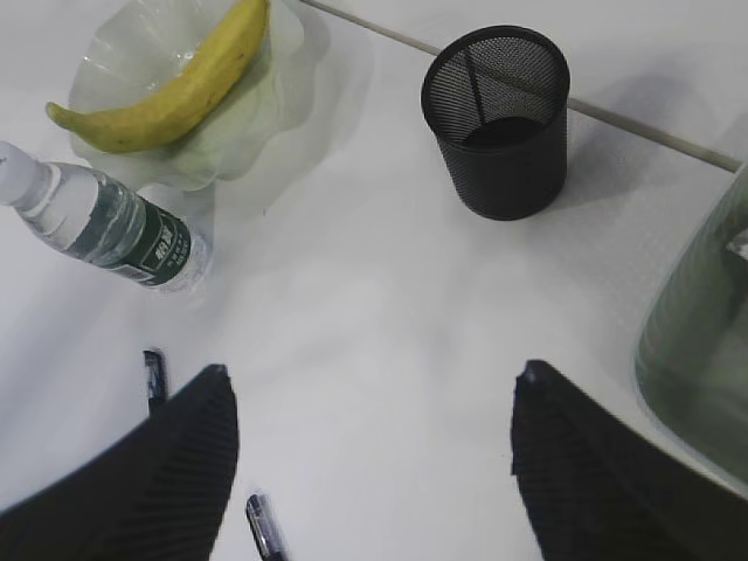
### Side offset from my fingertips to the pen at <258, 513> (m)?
0.073 meters to the left

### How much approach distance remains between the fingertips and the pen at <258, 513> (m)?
0.184 meters

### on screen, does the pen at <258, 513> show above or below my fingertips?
below

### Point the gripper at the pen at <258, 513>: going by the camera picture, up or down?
down

